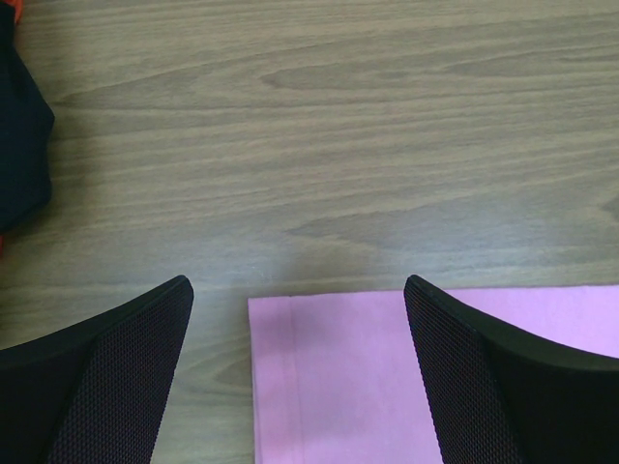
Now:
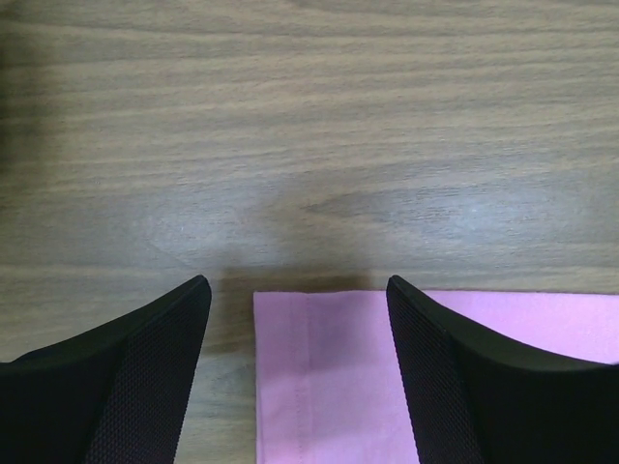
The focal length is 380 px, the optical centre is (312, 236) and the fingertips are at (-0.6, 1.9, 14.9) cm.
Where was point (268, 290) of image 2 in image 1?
[261, 296]
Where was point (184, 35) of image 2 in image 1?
[192, 111]
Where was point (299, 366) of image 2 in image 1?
[288, 358]
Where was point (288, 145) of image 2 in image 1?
[271, 185]
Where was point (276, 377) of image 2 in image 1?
[268, 368]
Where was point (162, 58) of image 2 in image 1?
[177, 127]
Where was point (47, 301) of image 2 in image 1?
[85, 313]
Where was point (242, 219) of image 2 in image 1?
[238, 243]
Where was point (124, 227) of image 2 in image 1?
[146, 253]
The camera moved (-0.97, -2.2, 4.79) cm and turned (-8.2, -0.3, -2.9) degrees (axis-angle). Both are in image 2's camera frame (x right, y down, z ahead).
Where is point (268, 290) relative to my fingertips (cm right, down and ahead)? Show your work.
Same point in image 1: (261, 296)
Lens distortion: small
Without the rotation = (261, 296) rotated by (8.2, 0.3, 2.9) degrees = (262, 239)
Disparity in y = 239 − 290 = -51 px
Pixels from centre = 239 − 236 = 3 px
Depth = (focal length × move down − pixels from centre × move ahead) ÷ disparity = (380 × (-2.2) − 3 × 4.79) ÷ (-51) = (-836 − 14.37) ÷ (-51) = -850.37 ÷ (-51) = 16.7 cm
Right of the camera = (x − centre x) × depth ÷ focal length = (268 − 312) × 16.7 ÷ 380 = -1.9 cm
Down from the camera = (y − centre y) × depth ÷ focal length = (290 − 236) × 16.7 ÷ 380 = 2.4 cm
Offset = (right, down, depth) − fingertips = (-1.9, 2.4, 16.7) − (-0.6, 1.9, 14.9) = (-1.3, 0.5, 1.8) cm
Between the fingers? maybe
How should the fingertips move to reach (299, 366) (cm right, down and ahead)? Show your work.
Same point in image 1: (288, 358)
Lens distortion: small
Without the rotation = (288, 358) rotated by (8.2, 0.3, 2.9) degrees = (286, 299)
Disparity in y = 299 − 366 = -67 px
Pixels from centre = 299 − 236 = 63 px
Depth = (focal length × move down − pixels from centre × move ahead) ÷ disparity = (380 × (-2.2) − 63 × 4.79) ÷ (-67) = (-836 − 301.77) ÷ (-67) = -1137.77 ÷ (-67) = 17.0 cm
Right of the camera = (x − centre x) × depth ÷ focal length = (299 − 312) × 17.0 ÷ 380 = -0.6 cm
Down from the camera = (y − centre y) × depth ÷ focal length = (366 − 236) × 17.0 ÷ 380 = 5.8 cm
Offset = (right, down, depth) − fingertips = (-0.6, 5.8, 17.0) − (-0.6, 1.9, 14.9) = (0.0, 3.9, 2.1) cm
Between the fingers? no
